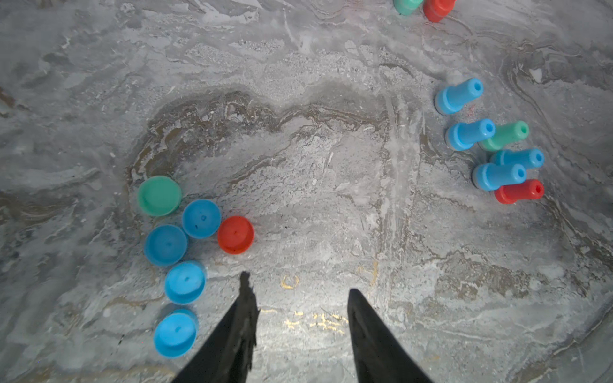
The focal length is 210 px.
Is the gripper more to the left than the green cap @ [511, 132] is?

Yes.

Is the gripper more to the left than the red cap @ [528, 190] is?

Yes.

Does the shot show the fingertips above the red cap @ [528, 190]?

No.

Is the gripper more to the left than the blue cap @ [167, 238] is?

No.

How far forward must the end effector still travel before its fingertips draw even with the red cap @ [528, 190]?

Around 111 millimetres forward.

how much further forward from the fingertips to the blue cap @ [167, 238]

That'd be 55 millimetres.

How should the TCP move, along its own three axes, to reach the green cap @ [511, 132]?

It's 198 millimetres right, 34 millimetres up and 137 millimetres forward.

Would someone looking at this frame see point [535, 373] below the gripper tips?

Yes.

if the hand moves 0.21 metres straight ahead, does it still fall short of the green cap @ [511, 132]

No.

